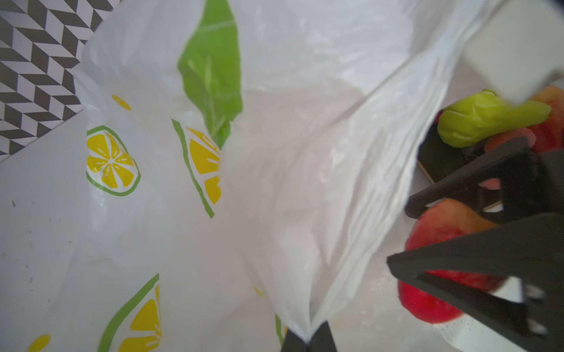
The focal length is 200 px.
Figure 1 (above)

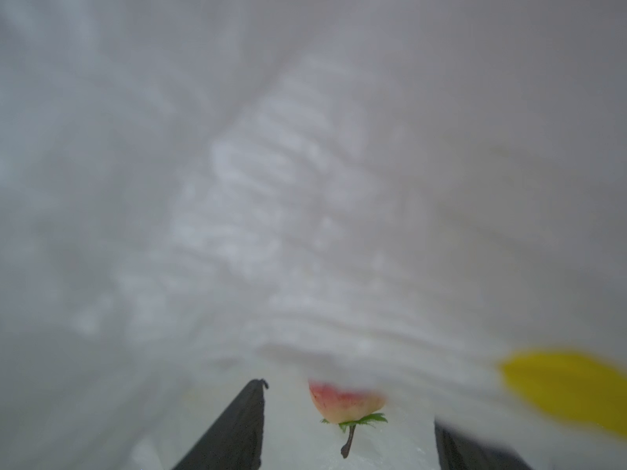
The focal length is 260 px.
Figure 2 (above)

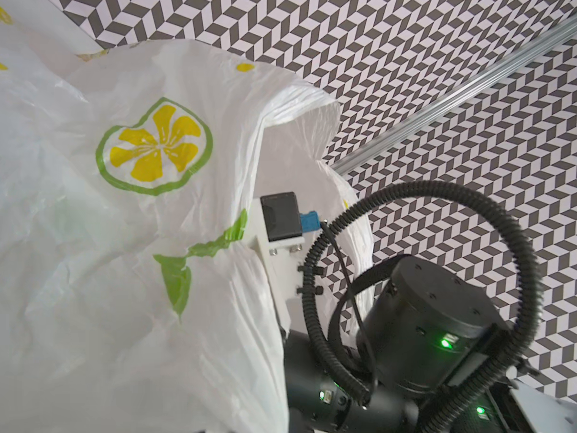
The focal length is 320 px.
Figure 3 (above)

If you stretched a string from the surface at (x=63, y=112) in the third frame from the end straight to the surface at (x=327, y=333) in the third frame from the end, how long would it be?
20.8 inches

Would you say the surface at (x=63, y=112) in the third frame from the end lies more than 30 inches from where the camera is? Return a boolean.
False

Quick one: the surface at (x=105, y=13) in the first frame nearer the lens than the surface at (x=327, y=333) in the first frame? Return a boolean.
False

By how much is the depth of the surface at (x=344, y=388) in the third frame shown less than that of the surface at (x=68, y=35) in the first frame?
4.7 inches

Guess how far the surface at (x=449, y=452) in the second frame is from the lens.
2.8 inches

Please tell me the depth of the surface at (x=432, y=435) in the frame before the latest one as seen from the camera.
5.9 inches

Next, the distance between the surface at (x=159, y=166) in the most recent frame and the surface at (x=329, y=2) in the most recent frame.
22.2 inches

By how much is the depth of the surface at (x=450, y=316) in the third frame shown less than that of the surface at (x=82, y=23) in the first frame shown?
5.6 inches

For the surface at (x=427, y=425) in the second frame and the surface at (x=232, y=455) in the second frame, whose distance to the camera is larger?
The surface at (x=427, y=425) in the second frame

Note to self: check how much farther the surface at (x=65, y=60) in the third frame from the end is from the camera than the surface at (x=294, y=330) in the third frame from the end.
10.2 inches

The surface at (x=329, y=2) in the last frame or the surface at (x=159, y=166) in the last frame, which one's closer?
The surface at (x=159, y=166) in the last frame

